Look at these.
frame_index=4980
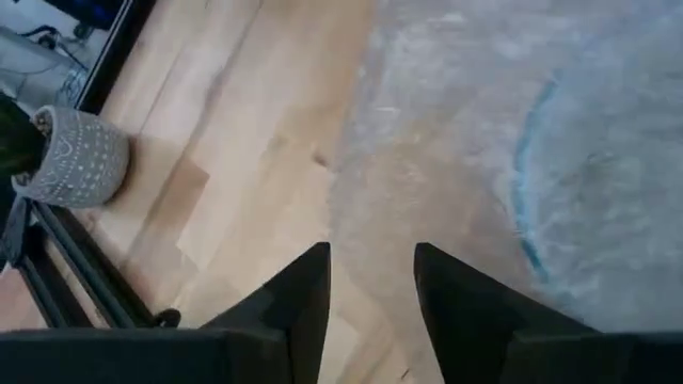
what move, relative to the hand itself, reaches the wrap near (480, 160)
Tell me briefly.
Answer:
6.3 cm to the right, 0.9 cm up and 8.6 cm forward from the fingertips.
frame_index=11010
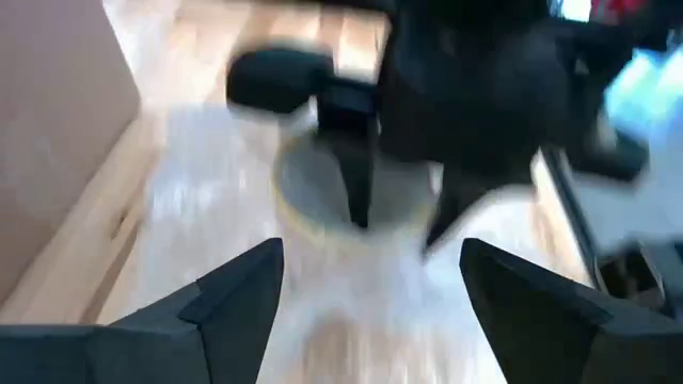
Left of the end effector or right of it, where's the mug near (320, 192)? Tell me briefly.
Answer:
Left!
